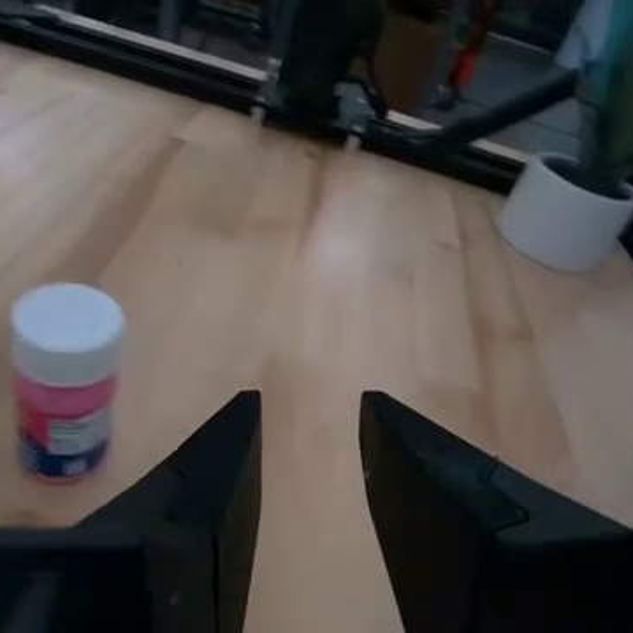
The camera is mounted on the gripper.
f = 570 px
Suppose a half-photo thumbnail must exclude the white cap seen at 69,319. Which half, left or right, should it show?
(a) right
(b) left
(a)
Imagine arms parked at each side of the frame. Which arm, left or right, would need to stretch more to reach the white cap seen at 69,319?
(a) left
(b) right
(b)
